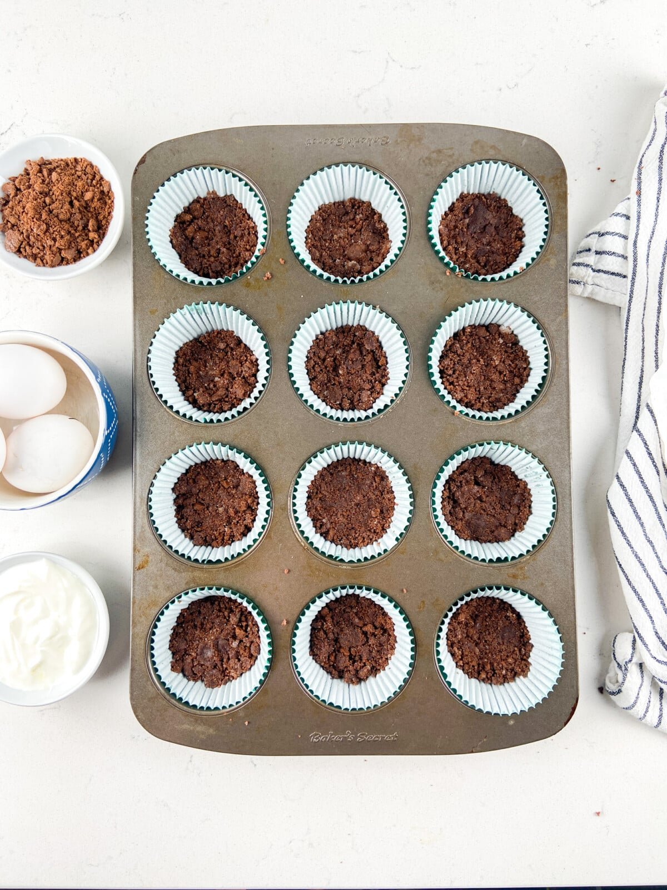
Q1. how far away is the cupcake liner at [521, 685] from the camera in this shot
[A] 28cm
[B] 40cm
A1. B

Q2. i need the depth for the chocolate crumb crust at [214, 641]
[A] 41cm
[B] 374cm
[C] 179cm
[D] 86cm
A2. A

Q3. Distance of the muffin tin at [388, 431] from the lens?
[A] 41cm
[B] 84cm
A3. A

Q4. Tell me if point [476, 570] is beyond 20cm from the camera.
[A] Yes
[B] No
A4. A

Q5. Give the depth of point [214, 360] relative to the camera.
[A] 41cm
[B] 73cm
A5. A

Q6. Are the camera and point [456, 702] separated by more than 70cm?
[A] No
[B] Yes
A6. A

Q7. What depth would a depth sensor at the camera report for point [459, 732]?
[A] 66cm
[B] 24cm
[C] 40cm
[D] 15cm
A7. C

